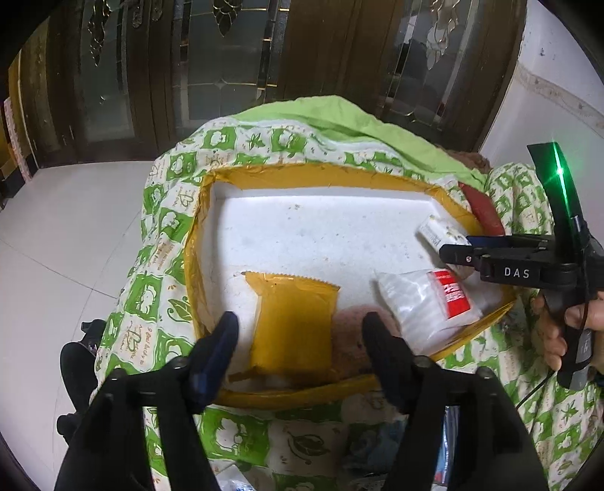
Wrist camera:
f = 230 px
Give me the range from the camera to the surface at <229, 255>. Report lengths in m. 0.186 metres
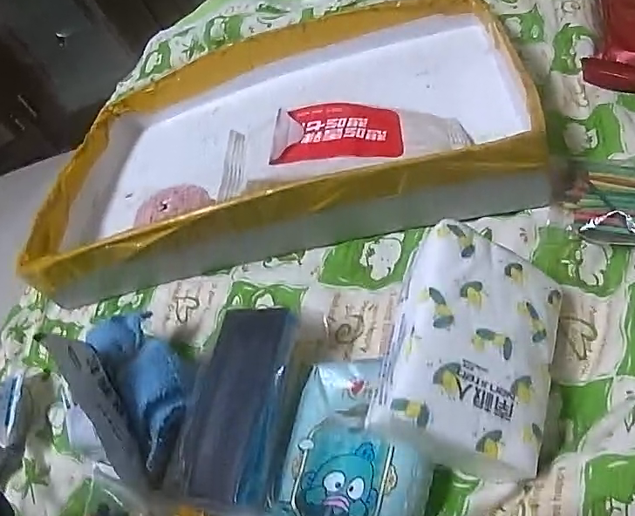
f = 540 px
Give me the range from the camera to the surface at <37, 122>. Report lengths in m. 1.913 metres
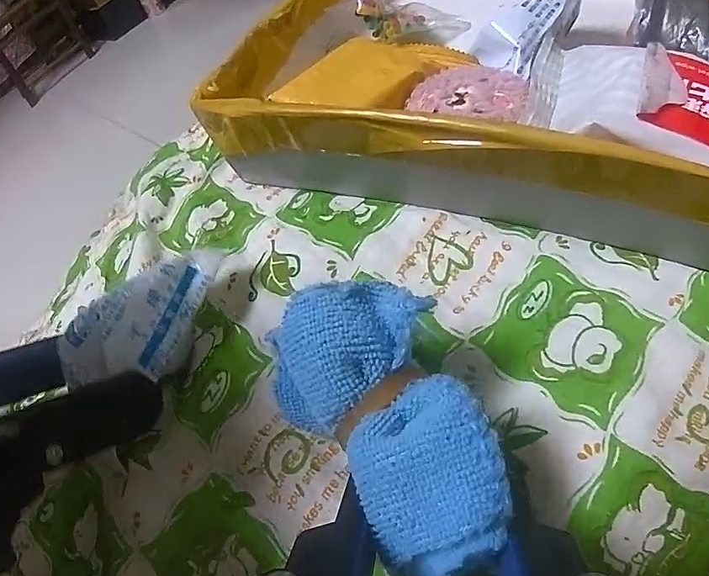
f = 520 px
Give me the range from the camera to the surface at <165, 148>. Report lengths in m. 0.272 metres
